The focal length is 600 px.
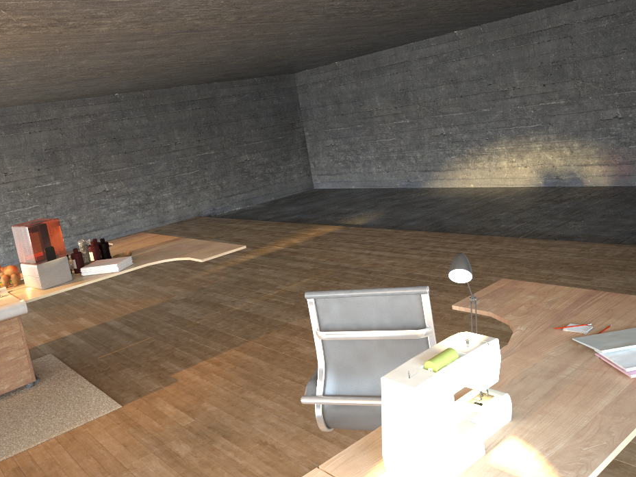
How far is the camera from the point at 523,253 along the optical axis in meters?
5.70

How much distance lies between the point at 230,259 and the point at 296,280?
172 centimetres

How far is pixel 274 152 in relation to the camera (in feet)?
42.1

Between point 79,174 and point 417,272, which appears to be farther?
point 79,174

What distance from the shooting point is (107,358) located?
4854 millimetres

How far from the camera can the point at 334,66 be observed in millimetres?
12014

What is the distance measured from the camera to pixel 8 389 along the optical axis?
4.38 metres

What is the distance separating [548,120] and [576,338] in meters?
7.54

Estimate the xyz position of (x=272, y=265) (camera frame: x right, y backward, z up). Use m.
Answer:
(-0.51, -6.91, -0.30)

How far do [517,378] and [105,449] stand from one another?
2.47 m

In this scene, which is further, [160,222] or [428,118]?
[160,222]

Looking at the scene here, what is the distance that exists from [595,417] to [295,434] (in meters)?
1.92

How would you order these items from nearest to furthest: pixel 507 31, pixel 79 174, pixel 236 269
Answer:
1. pixel 236 269
2. pixel 507 31
3. pixel 79 174

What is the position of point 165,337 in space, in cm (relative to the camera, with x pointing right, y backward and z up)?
(-127, -509, -82)

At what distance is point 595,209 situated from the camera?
722 cm

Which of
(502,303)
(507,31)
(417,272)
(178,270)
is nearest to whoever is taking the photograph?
(502,303)

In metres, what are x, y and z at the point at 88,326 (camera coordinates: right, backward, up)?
(-2.17, -5.80, -0.82)

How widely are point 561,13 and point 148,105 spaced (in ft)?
23.4

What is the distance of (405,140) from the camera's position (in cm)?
1109

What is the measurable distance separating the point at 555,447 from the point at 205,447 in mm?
2188

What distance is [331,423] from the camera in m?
2.23

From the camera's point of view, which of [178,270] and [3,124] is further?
[3,124]

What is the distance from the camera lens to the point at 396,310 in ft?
6.77
